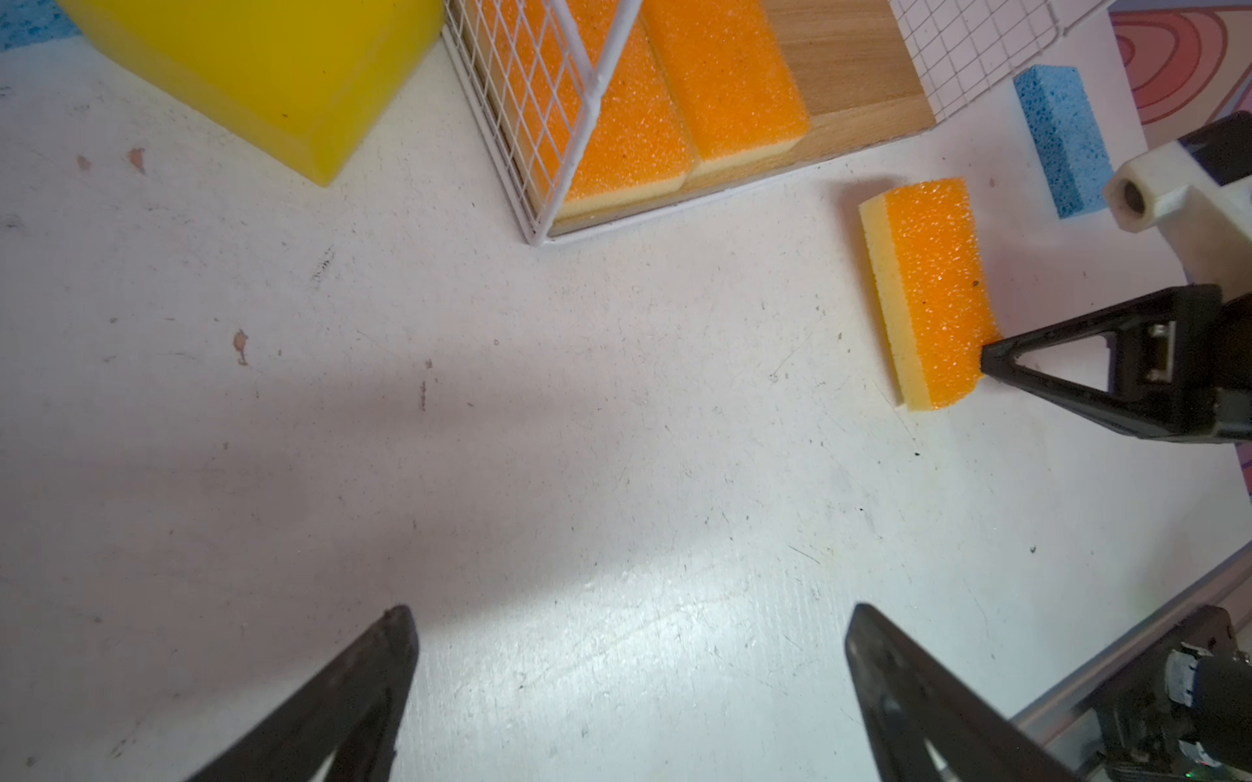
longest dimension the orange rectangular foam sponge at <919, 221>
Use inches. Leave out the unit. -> 4.5
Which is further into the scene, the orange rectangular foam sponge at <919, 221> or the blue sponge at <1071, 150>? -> blue sponge
